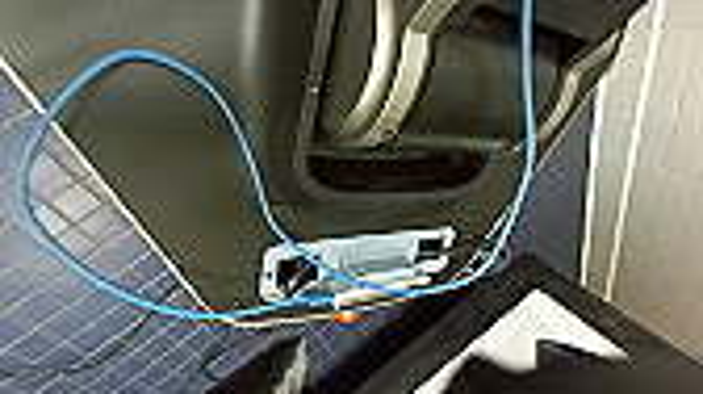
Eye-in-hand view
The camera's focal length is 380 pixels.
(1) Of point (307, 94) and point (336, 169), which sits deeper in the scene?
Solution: The more distant is point (336, 169).
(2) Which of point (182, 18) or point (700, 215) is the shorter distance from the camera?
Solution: Point (182, 18) is closer to the camera.
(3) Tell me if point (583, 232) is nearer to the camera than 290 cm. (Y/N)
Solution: Y
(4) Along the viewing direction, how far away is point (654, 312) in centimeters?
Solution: Point (654, 312) sits about 143.6 cm away.
